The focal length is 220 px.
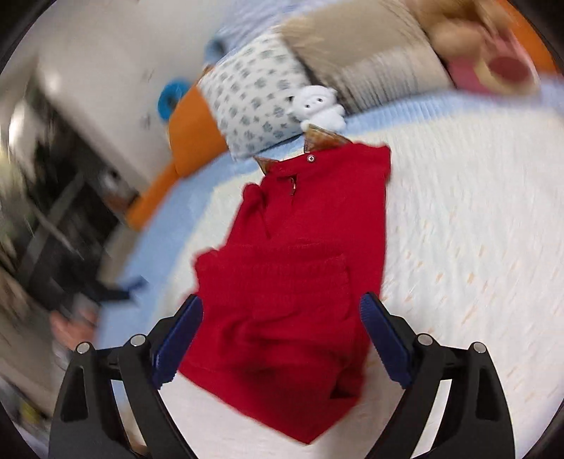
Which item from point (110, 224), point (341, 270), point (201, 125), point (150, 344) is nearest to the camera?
point (150, 344)

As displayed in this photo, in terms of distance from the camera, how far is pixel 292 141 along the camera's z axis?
68.5 centimetres

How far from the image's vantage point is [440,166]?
28.9 cm

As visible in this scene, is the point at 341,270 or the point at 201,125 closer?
the point at 341,270

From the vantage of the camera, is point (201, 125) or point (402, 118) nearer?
point (402, 118)

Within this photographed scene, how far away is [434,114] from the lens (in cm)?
37.2

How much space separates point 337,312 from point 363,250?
0.291 ft

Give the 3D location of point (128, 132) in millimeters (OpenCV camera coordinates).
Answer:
(-1070, -707, 1096)

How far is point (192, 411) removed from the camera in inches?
10.10

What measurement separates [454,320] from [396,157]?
31.6 centimetres

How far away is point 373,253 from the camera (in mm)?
258

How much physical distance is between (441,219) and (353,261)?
140 millimetres

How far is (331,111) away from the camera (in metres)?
0.514

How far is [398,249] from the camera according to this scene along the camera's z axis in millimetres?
254

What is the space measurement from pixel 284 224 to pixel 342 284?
0.169 meters

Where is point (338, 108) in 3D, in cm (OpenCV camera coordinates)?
(15.5, -35.2, 51.4)

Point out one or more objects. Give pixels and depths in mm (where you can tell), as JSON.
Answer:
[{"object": "red garment", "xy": [300, 282]}, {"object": "bed", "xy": [476, 219]}, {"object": "little white plush bear", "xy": [321, 106], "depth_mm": 508}]

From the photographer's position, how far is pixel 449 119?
33.2 centimetres
